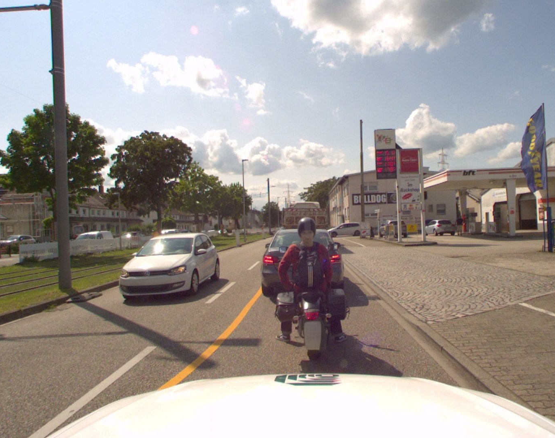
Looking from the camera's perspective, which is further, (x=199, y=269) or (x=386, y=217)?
(x=386, y=217)

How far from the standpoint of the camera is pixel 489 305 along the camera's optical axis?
258 inches

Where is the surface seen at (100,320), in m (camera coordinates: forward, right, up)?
(7.17, -3.10, -1.78)

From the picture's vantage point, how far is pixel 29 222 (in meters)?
50.2

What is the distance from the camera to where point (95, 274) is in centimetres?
1529

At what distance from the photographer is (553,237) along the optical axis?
50.4ft

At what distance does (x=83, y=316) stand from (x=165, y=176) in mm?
33571

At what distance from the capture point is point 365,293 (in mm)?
8762

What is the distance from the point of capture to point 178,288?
30.2 feet

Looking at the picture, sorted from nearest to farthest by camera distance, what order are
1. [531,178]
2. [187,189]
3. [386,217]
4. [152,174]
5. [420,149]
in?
[531,178]
[420,149]
[152,174]
[386,217]
[187,189]

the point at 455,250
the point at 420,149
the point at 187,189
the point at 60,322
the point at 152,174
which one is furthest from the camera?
the point at 187,189

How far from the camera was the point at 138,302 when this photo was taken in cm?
879

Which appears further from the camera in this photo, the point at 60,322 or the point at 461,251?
the point at 461,251

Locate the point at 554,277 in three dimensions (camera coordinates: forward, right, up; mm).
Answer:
(8812, 6511, -1341)

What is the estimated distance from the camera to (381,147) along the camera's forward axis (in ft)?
82.5

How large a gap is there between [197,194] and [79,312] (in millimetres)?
49699

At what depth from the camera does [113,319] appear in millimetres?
7175

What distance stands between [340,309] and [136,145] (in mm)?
40273

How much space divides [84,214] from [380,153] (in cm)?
5179

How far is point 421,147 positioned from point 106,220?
2262 inches

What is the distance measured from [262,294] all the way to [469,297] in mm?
4281

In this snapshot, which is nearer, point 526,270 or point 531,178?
point 526,270

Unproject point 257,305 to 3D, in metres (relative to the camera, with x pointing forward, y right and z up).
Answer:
(7.88, -0.36, -1.70)
